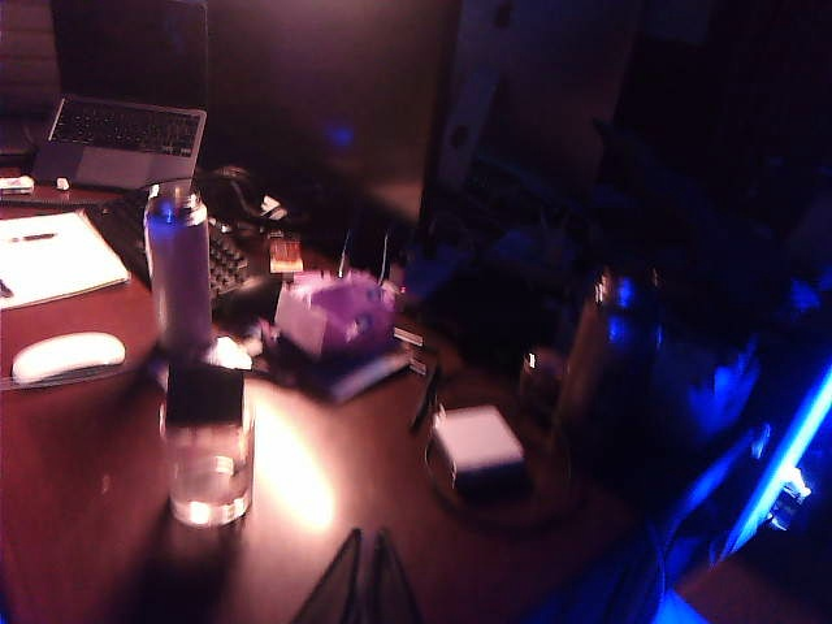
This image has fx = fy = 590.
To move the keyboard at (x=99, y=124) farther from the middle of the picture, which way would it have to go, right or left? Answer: left
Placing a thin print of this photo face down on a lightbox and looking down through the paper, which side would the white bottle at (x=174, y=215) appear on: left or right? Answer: right
